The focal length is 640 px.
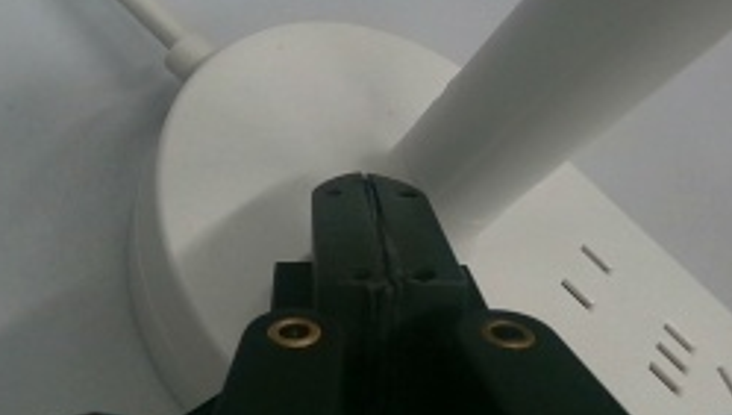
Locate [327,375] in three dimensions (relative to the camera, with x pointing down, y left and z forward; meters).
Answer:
(0.017, 0.004, 0.064)

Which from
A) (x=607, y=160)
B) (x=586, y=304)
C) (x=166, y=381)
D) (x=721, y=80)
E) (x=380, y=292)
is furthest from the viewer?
(x=721, y=80)

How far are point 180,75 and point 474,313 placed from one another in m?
0.089

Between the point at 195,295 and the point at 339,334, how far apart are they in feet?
0.125

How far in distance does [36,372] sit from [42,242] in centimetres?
2.6

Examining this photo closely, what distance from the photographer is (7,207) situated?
120 millimetres

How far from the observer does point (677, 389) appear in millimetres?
138

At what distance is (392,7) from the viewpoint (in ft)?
0.697

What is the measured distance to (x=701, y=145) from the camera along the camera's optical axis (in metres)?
0.259

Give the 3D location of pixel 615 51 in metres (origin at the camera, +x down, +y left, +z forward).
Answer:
(-0.020, -0.031, 0.082)

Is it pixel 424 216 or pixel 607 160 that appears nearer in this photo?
pixel 424 216

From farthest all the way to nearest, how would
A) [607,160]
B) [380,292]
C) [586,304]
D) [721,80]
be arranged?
[721,80] > [607,160] > [586,304] > [380,292]

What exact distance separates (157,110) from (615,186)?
0.151 metres

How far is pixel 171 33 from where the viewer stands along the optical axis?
0.142 m

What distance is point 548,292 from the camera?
135 mm

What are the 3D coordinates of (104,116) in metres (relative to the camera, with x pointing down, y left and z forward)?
(-0.021, 0.060, 0.141)

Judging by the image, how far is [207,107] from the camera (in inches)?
4.65

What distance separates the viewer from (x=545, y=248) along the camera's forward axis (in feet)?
0.464

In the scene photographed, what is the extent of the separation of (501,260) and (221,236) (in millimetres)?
59

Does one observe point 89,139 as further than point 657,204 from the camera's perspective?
No

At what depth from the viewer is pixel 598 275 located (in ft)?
0.476

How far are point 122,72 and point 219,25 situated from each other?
3.5 centimetres
